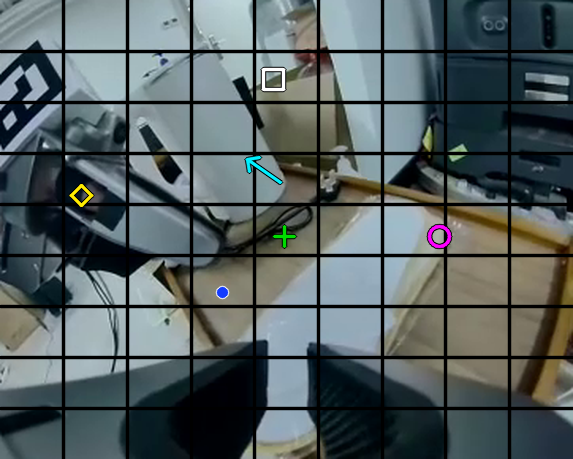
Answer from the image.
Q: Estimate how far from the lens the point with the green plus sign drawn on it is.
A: 0.329 m.
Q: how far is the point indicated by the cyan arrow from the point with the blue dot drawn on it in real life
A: 0.199 m.
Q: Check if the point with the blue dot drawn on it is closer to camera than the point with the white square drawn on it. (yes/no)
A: Yes.
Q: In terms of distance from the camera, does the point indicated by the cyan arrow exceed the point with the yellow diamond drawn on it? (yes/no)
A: Yes.
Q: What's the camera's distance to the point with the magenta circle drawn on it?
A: 0.214 m.
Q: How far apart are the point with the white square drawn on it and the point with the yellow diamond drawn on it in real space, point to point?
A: 1.185 m.
